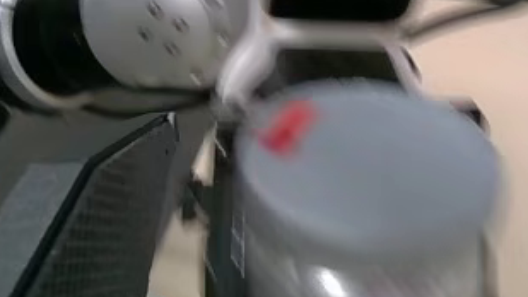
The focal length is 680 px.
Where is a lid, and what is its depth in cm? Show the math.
Location: (364, 171)
Edge pixels: (236, 174), (498, 174)
Size in pixels = 498 - 236 = 262 px
Physical size ≈ 4.3 cm
Depth = focal length × physical size / size in pixels = 680 × 4.3 / 262 = 11.2 cm
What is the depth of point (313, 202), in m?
0.10
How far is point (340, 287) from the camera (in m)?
0.10
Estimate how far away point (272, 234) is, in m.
0.10
